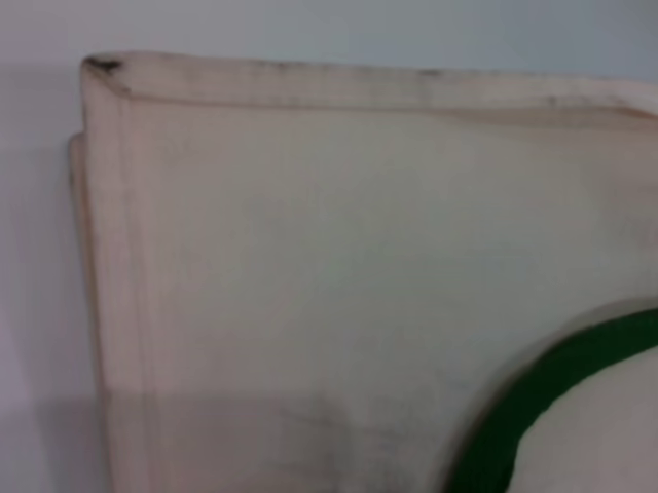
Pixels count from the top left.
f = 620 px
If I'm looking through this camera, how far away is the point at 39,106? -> Approximately 260 mm
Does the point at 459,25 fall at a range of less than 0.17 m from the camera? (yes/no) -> No
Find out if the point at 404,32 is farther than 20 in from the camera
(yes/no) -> No
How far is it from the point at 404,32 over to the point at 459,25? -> Approximately 37 mm
